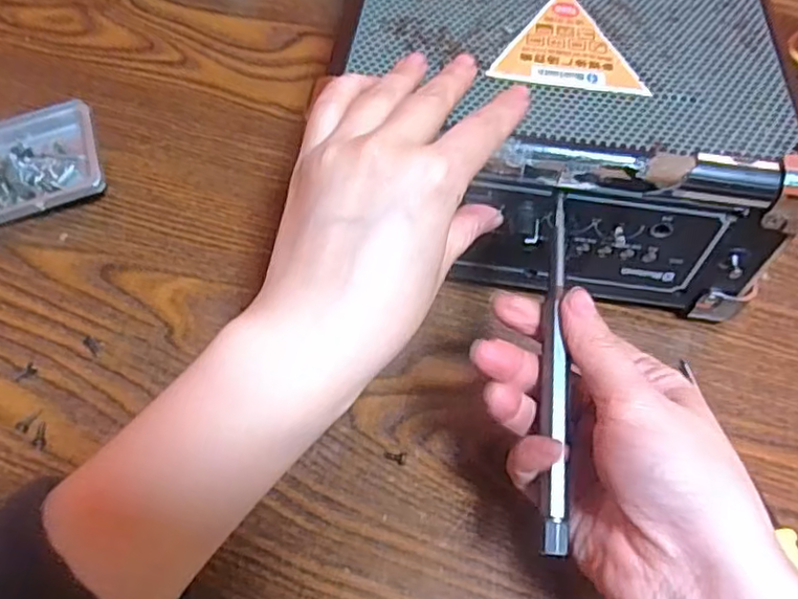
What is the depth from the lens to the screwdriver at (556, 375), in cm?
24.6
